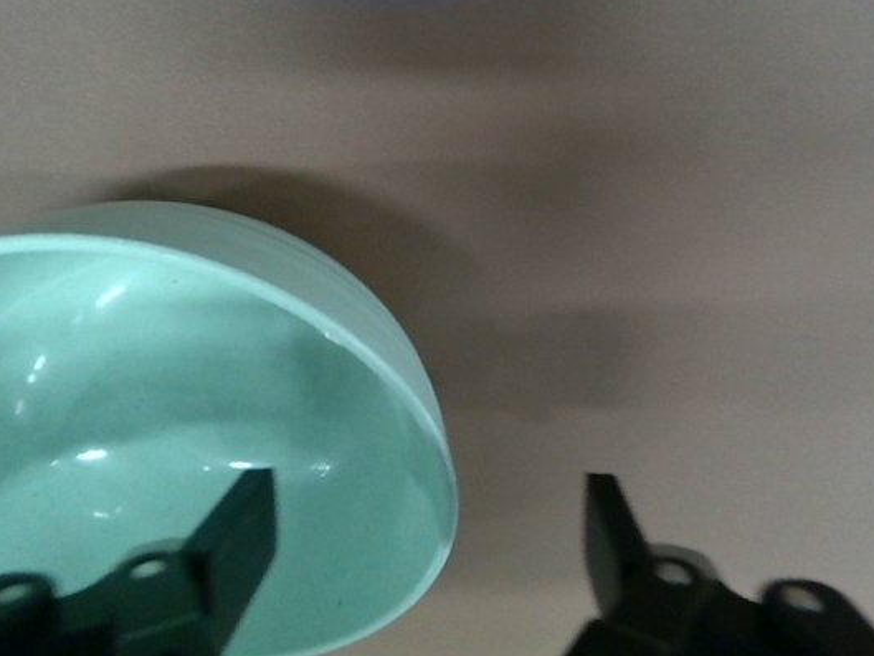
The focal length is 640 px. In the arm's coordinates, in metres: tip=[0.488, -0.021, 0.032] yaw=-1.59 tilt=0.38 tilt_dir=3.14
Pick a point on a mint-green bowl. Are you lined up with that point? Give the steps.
Mint-green bowl: pixel (144, 352)
Spot straight below the gripper: (434, 496)
Error right in the image ~ -0.082 m
Error up in the image ~ 0.022 m
Image right, in the arm's axes = (cos(yaw), sin(yaw)) = (cos(-1.59), sin(-1.59)) = (-0.019, -1.000)
Image up, in the arm's axes = (-sin(yaw), cos(yaw)) = (1.000, -0.019)
Move = error right * image right + error up * image up = -0.082 * (-0.019, -1.000) + 0.022 * (1.000, -0.019) = (0.024, 0.082) m
New position = tip + move = (0.488, -0.021) + (0.024, 0.082) = (0.512, 0.061) m
Length of the move = sqrt(0.024**2 + 0.082**2) = 0.085 m
Lined up (within 0.02 m)? 0.085 >= 0.02, so no
